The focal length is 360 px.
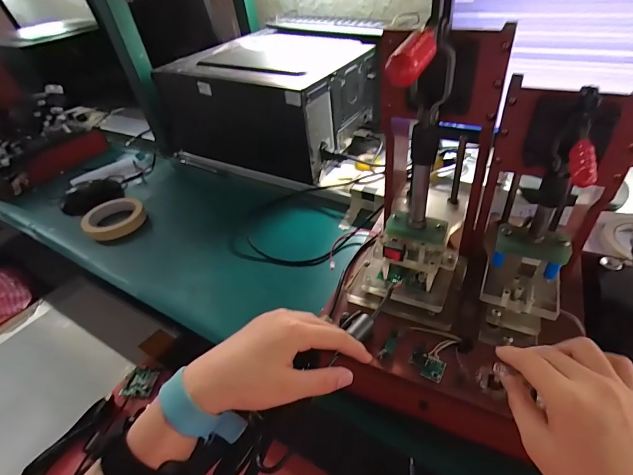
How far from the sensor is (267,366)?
26.9 centimetres

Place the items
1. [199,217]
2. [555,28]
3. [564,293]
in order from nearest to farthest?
1. [564,293]
2. [555,28]
3. [199,217]

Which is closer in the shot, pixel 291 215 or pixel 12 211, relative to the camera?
pixel 291 215

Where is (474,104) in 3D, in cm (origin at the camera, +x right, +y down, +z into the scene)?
(13.8, -11.6, 30.0)

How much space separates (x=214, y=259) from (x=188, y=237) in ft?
0.239

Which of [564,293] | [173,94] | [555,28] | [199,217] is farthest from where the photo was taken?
[173,94]

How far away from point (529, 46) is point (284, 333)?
53.6cm

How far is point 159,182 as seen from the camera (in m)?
0.798

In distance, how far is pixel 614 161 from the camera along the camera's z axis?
27.4cm

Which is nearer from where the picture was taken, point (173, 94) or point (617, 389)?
point (617, 389)

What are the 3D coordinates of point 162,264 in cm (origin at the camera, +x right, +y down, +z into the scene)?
(-24.3, 4.3, 59.0)

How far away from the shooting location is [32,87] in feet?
3.090

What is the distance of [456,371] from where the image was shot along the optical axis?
31.6 cm

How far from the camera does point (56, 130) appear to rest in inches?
33.86

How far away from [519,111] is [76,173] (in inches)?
35.13

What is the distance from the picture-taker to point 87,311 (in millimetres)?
819

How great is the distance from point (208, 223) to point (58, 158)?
1.535 ft

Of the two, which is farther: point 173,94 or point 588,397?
point 173,94

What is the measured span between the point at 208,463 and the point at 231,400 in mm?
93

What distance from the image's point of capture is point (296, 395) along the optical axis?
0.884 feet

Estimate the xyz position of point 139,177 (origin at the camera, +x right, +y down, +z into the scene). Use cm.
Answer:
(-38.1, -13.1, 80.9)

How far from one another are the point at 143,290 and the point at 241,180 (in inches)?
11.47

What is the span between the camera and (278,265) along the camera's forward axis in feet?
1.873
